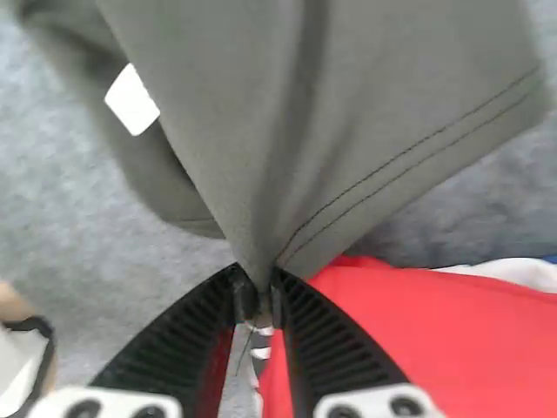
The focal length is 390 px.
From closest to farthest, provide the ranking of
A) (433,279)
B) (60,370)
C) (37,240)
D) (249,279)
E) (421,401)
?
(421,401) < (249,279) < (433,279) < (37,240) < (60,370)

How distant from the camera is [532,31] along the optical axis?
15.0 cm

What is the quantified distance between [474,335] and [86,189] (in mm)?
174

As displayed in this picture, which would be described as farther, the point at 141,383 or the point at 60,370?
the point at 60,370

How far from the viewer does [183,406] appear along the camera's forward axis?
7.5 centimetres

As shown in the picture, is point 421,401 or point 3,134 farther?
point 3,134

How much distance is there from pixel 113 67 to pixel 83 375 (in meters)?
0.176

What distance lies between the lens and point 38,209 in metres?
0.183

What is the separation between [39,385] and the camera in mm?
227

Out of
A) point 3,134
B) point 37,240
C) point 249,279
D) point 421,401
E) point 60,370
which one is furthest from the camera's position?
point 60,370

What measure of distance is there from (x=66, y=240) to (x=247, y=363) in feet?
0.385

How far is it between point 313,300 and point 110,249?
0.412ft

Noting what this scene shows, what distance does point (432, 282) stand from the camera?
0.146m

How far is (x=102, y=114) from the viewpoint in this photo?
16.5 cm

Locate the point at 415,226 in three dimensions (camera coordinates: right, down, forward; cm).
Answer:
(6.2, 0.8, 19.0)

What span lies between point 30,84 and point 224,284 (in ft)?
0.395

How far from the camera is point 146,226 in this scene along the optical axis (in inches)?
7.41

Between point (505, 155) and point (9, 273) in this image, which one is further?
point (9, 273)

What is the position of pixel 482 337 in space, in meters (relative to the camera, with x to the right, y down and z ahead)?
(0.072, 0.047, 0.146)

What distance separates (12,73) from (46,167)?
40 mm

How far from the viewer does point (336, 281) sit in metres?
0.146

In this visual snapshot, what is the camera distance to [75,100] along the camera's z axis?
163 mm

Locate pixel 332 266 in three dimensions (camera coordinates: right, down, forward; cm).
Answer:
(1.7, 2.1, 14.8)
